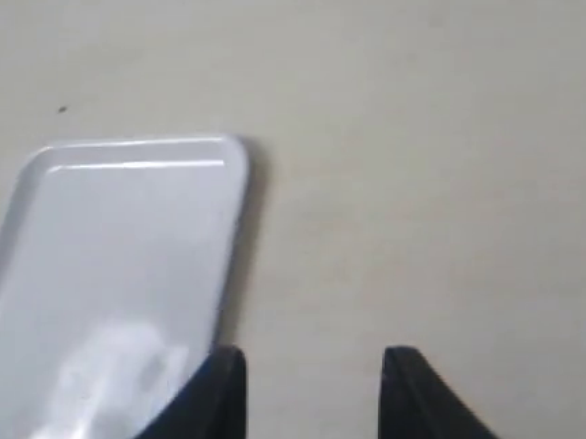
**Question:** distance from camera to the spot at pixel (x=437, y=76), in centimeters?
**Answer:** 36.5 cm from the camera.

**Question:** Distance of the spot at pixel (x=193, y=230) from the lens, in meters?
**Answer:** Approximately 0.399 m.

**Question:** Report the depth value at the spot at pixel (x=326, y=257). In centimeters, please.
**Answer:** 35.0 cm or so.

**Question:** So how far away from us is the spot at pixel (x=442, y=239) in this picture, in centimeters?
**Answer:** Estimated at 32.1 cm.

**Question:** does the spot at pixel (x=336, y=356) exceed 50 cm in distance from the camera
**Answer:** nope

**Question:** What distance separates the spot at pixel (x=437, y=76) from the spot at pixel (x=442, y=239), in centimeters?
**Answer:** The distance is about 9.8 cm.

